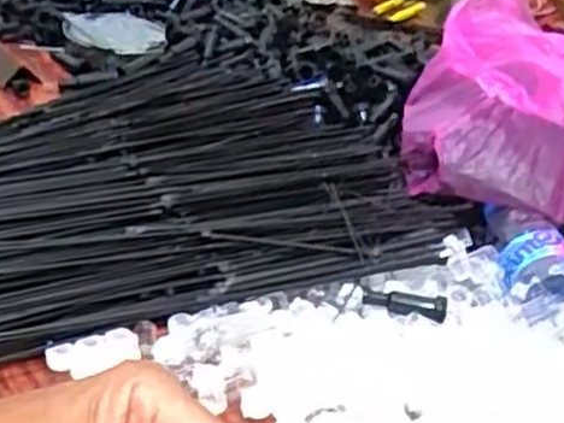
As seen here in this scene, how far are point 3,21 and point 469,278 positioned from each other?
0.667m

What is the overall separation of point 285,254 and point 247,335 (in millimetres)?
88

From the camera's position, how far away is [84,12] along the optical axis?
109.7 cm

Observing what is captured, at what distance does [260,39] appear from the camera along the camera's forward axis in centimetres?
108.6

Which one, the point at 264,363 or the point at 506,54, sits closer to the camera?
the point at 264,363

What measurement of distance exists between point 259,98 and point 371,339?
334mm

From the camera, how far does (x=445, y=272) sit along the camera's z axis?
0.727m

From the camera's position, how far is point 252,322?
0.653 meters

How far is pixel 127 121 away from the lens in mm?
805

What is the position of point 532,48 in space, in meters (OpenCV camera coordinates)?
(0.218, -0.142, 0.769)

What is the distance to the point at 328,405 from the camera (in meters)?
0.594

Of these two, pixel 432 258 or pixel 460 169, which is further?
pixel 460 169

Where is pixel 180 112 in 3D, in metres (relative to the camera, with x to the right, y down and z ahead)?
(-0.098, -0.095, 0.831)

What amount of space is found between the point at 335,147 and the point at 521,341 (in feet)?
0.813

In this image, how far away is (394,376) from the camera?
62.1 cm

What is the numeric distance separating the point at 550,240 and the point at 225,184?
282 millimetres

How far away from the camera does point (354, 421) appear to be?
1.934 feet

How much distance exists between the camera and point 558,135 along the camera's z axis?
2.682 feet

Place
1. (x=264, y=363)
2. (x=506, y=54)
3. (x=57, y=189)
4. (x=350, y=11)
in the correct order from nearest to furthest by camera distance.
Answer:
1. (x=264, y=363)
2. (x=57, y=189)
3. (x=506, y=54)
4. (x=350, y=11)

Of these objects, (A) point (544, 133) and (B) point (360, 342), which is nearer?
(B) point (360, 342)

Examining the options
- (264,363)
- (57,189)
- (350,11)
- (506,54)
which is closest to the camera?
(264,363)

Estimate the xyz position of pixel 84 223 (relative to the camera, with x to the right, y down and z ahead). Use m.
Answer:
(-0.153, 0.009, 0.663)

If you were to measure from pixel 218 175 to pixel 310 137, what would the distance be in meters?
0.118
